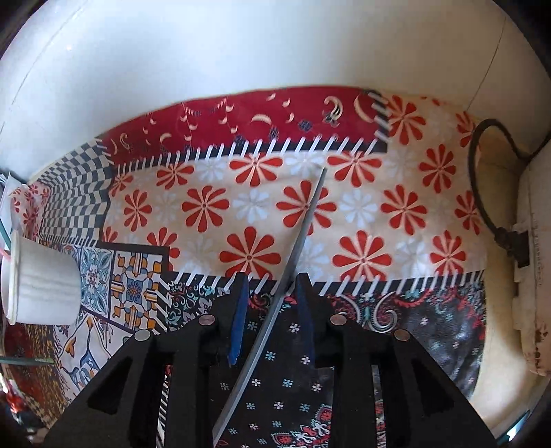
(1) How much further away from here is the spot at pixel column 145, row 152 than the spot at pixel column 320, row 336 in cm? Digits only.
Solution: 9.5
(2) How much further away from here is the spot at pixel column 347, row 131 than the spot at pixel column 278, row 63 in cm? Digits only.
Solution: 2.0
(3) How much further away from here is the spot at pixel column 200, row 220 than the spot at pixel column 365, row 244 in cm? Digits only.
Solution: 2.2
